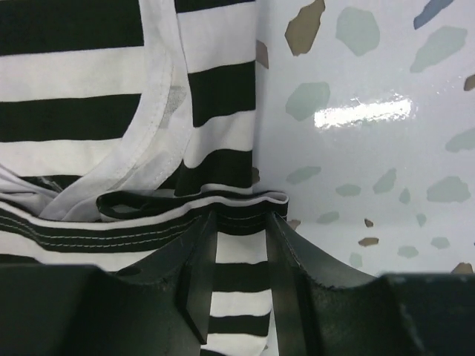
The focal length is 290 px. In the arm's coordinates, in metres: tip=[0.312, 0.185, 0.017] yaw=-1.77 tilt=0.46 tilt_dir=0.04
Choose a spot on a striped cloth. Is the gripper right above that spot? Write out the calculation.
Striped cloth: pixel (128, 96)
Where the gripper would land: (240, 217)
Error right in the picture ≈ -0.049 m
Error up in the picture ≈ 0.060 m
Picture right, in the arm's axes = (cos(yaw), sin(yaw)) = (cos(-1.77), sin(-1.77)) = (-0.198, -0.980)
Picture up, in the arm's axes = (-sin(yaw), cos(yaw)) = (0.980, -0.198)
Move = error right × picture right + error up × picture up = -0.049 × (-0.198, -0.980) + 0.060 × (0.980, -0.198) = (0.069, 0.036) m
Goal = tip + move = (0.312, 0.185) + (0.069, 0.036) = (0.381, 0.221) m
Distance to move = √(0.069² + 0.036²) = 0.078 m
Lined up (within 0.02 m)? 0.078 ≥ 0.02, so no
